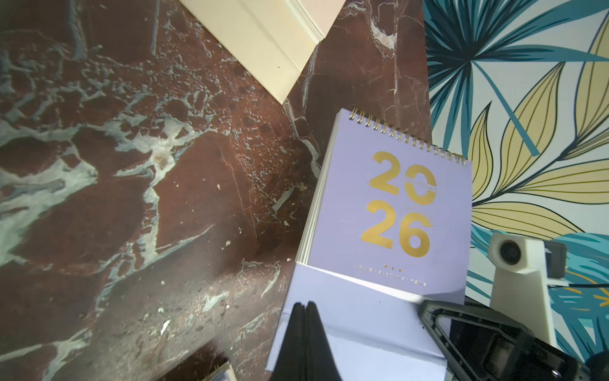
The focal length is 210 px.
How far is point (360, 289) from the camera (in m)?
0.177
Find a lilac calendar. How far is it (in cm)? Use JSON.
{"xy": [388, 226], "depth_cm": 18.4}
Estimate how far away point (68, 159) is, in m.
0.138
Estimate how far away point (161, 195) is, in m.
0.169
